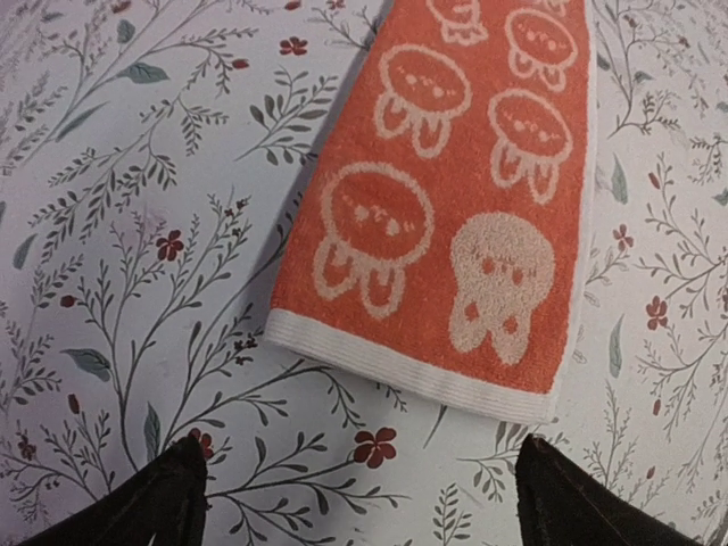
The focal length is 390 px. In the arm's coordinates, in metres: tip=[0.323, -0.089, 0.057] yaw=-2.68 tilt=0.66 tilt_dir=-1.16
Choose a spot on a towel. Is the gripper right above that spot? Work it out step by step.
Towel: pixel (430, 279)
Where the gripper would land: (356, 423)
Gap right in the image ≈ 0.030 m
Gap up in the image ≈ 0.059 m
Image right, in the arm's axes = (cos(yaw), sin(yaw)) = (cos(-2.68), sin(-2.68)) = (-0.895, -0.445)
Image up, in the arm's axes = (-sin(yaw), cos(yaw)) = (0.445, -0.895)
Move = gap right × image right + gap up × image up = 0.030 × (-0.895, -0.445) + 0.059 × (0.445, -0.895) = (-0.001, -0.066) m
Target = tip + move = (0.323, -0.089) + (-0.001, -0.066) = (0.322, -0.155) m
Length of the move = √((-0.001)² + (-0.066)²) = 0.066 m
Lined up (within 0.02 m)? 0.066 ≥ 0.02, so no
